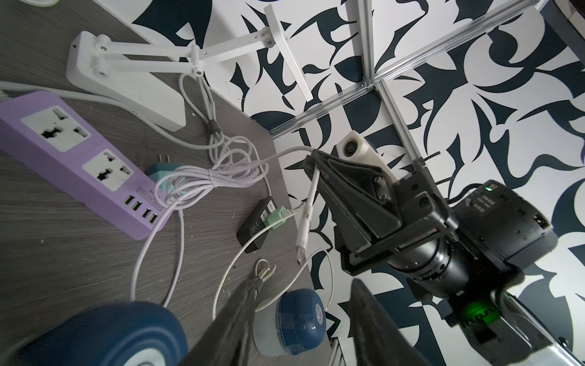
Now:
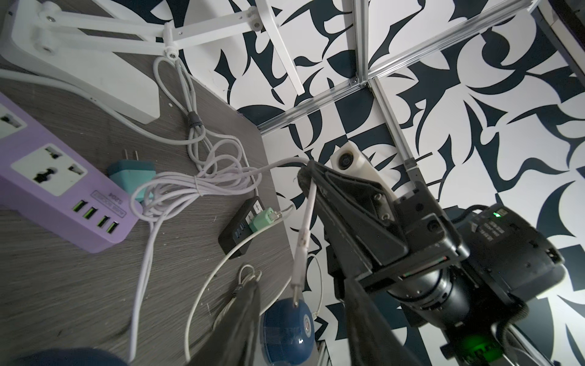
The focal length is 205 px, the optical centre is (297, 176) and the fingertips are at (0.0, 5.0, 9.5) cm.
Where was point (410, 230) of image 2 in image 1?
[404, 207]
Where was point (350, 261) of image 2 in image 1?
[352, 236]
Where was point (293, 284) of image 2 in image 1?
[297, 249]
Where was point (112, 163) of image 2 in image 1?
[150, 165]
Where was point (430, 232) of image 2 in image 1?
[421, 208]
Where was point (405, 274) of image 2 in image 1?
[401, 245]
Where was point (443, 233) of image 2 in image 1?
[431, 207]
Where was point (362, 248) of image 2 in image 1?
[361, 223]
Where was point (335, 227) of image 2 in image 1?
[337, 207]
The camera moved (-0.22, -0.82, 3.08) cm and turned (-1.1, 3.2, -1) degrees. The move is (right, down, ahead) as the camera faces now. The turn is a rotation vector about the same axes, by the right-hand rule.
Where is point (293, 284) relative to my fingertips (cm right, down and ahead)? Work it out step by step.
Match in image 1: (297, 249)
Lens distortion: small
With the camera's turn undone = (297, 249) rotated by (1.1, -3.2, 1) degrees = (284, 245)
Disparity in y = 245 - 284 = -39 px
Pixels from centre = 245 - 176 = 69 px
Depth = (focal length * move down - pixels from centre * move ahead) / disparity = (205 * (-0.82) - 69 * 3.08) / (-39) = (-168.1 - 212.52) / (-39) = -380.62 / (-39) = 9.8 cm
Right of the camera ~ -0.2 cm
Down from the camera ~ 4.8 cm
Offset = (right, down, depth) - fingertips = (-0.2, 4.8, 9.8) - (0.0, 5.0, 9.5) = (-0.2, -0.2, 0.3) cm
Between the fingers? yes
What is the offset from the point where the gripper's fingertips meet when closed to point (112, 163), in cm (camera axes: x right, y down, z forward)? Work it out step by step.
Match in image 1: (150, 165)
Lens distortion: small
With the camera's turn undone = (150, 165) rotated by (1.1, -3.2, 1) degrees = (132, 158)
Disparity in x = 132 - 112 = 20 px
Pixels from centre = 132 - 297 = -165 px
Depth = (focal length * move right - pixels from centre * move ahead) / disparity = (205 * (-0.22) - (-165) * 3.08) / 20 = (-45.1 - (-508.2)) / 20 = 463.1 / 20 = 23.2 cm
Right of the camera = (x - centre x) * depth / focal length = (112 - 297) * 23.2 / 205 = -20.9 cm
Down from the camera = (y - centre y) * depth / focal length = (163 - 176) * 23.2 / 205 = -1.5 cm
Offset = (right, down, depth) - fingertips = (-20.9, -1.5, 23.2) - (0.0, 5.0, 9.5) = (-20.9, -6.5, 13.7) cm
Between the fingers? no
